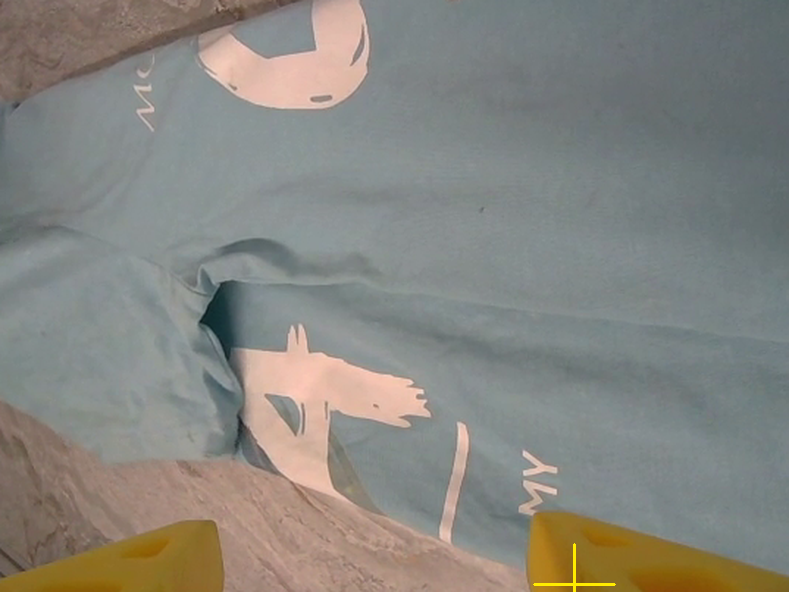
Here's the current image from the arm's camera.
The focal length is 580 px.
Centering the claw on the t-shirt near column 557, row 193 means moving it 6.0 cm right and 3.2 cm up.
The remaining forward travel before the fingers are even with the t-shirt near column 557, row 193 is 11.4 cm.
